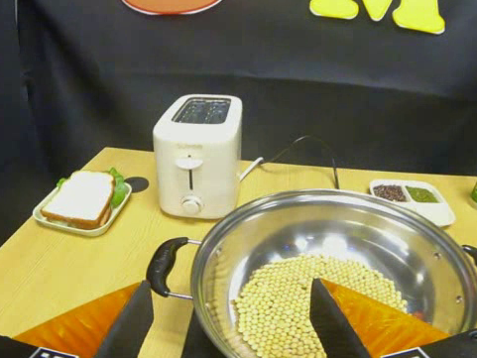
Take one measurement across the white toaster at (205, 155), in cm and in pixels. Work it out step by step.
Actual span ≈ 11.7 cm
Edges: (155, 154), (239, 157)
Span in the image = √((239 - 155)² + (157 - 154)²) = 84 px
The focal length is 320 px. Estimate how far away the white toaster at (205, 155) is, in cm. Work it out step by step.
Distance = focal length × actual span / span in the image = 320 × 11.7 / 84 = 44.6 cm
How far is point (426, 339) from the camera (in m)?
0.079
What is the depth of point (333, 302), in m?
0.119
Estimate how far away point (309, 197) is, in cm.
33.5
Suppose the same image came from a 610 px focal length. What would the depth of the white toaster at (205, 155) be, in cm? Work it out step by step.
Distance = focal length × actual span / span in the image = 610 × 11.7 / 84 = 85.0 cm
